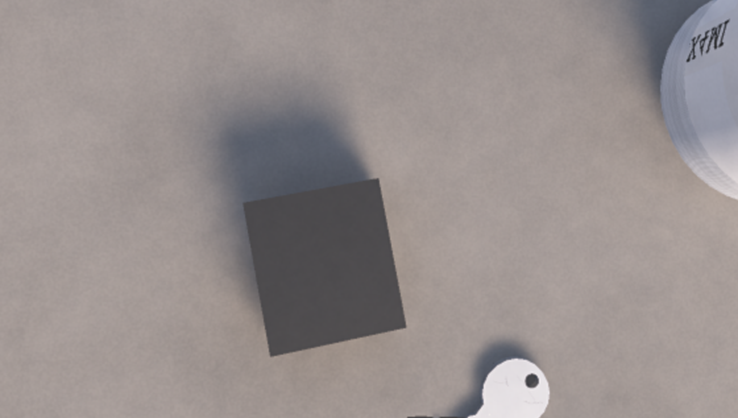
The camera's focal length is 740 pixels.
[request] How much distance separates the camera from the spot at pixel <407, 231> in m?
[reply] 0.203 m
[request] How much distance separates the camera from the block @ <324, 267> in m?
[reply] 0.183 m
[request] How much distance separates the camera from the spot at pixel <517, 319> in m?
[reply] 0.204 m
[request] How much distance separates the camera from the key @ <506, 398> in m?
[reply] 0.200 m
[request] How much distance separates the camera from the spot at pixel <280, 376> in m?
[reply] 0.201 m
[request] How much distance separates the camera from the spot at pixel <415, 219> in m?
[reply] 0.204 m
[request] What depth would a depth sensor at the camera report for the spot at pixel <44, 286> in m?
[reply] 0.199 m
